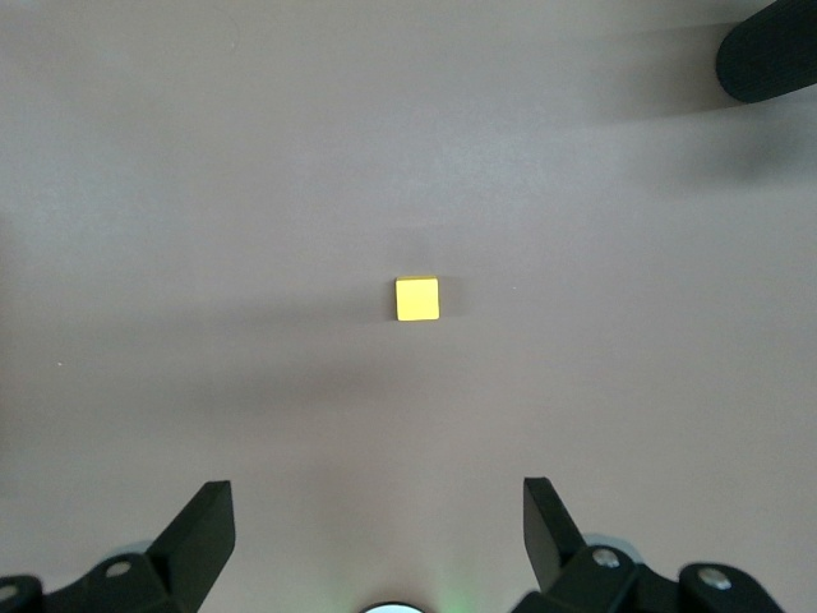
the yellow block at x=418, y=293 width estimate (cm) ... 5.2
